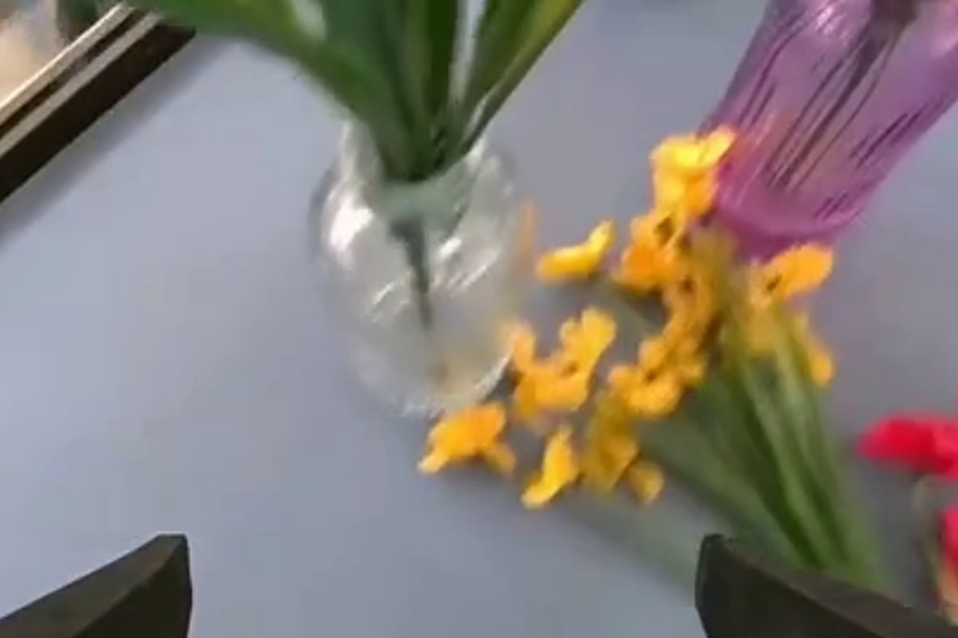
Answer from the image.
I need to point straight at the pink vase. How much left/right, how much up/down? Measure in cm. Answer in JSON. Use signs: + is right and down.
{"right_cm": 12.2, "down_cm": -7.9}

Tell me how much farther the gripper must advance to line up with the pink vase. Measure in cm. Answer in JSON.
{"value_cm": 13.5}

